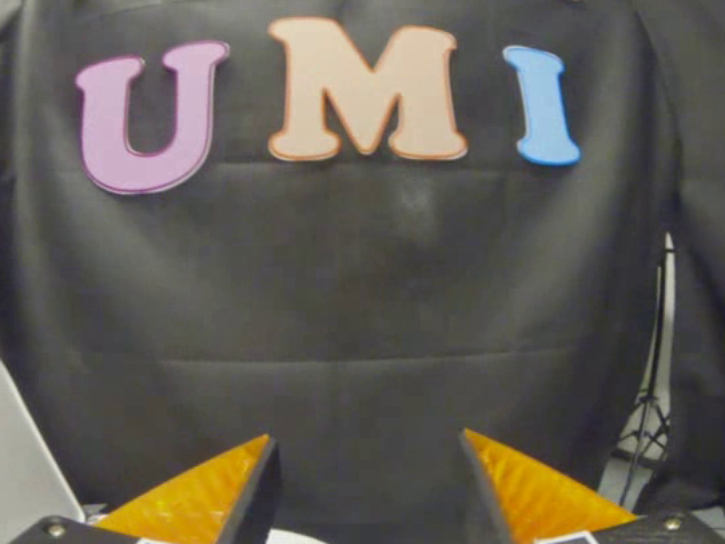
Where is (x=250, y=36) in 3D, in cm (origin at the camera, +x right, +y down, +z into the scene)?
(-21.6, -51.3, 70.3)

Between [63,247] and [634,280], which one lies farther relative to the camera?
[634,280]

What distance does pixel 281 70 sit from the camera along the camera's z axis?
2.338ft

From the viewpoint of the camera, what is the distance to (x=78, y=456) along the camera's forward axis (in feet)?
2.144

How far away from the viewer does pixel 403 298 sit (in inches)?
29.58

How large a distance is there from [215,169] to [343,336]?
1.292ft

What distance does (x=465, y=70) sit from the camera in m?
0.786

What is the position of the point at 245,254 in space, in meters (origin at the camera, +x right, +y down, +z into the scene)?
(-0.196, -0.033, 0.711)

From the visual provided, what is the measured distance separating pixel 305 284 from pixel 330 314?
73mm

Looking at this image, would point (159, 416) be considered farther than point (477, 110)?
No

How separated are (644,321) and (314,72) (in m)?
0.957

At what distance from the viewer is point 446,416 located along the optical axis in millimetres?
744

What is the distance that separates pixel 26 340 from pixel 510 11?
1.315 m

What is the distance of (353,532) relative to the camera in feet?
2.323

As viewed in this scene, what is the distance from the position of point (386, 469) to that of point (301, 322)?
0.348 meters

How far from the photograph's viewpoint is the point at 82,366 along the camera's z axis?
662mm

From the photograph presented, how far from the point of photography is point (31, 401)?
63.9 cm

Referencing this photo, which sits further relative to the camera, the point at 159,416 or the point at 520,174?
the point at 520,174

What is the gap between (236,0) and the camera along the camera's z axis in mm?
699

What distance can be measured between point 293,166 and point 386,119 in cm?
19.8

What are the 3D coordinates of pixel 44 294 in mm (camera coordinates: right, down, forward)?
(-585, 47, 652)
